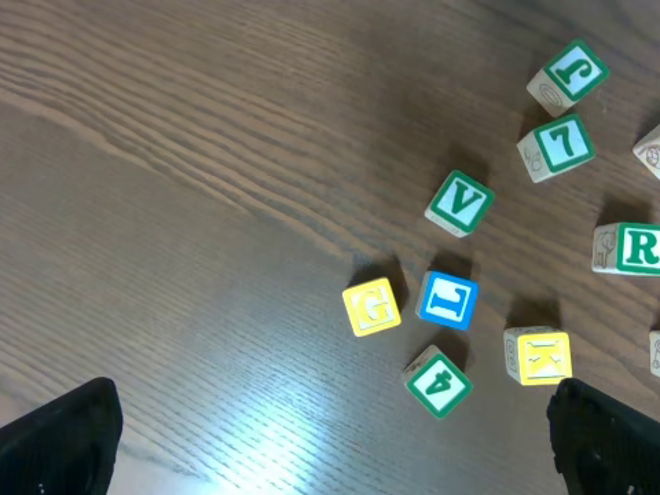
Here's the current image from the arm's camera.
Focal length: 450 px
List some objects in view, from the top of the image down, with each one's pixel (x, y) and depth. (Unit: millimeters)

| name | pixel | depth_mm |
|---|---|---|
| green letter block | [461, 202] | 274 |
| blue letter block | [446, 300] | 271 |
| yellow letter block | [371, 307] | 276 |
| yellow letter block | [539, 355] | 265 |

